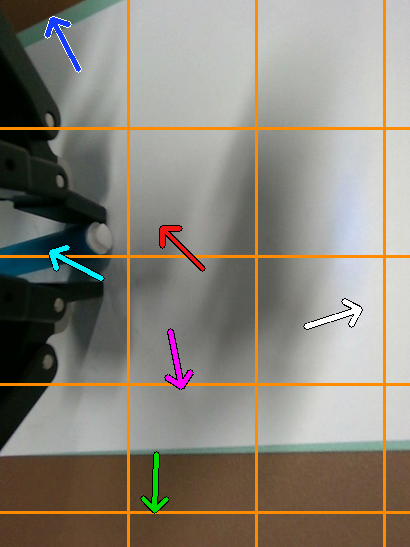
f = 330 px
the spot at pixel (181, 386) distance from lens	144 millimeters
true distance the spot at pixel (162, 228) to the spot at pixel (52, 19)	129 millimeters
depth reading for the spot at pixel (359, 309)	124 millimeters
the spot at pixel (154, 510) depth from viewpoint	148 millimeters
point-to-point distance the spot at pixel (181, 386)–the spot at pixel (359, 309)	81 millimeters
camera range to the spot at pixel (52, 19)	171 millimeters
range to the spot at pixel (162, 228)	149 millimeters
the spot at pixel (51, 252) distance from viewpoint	153 millimeters
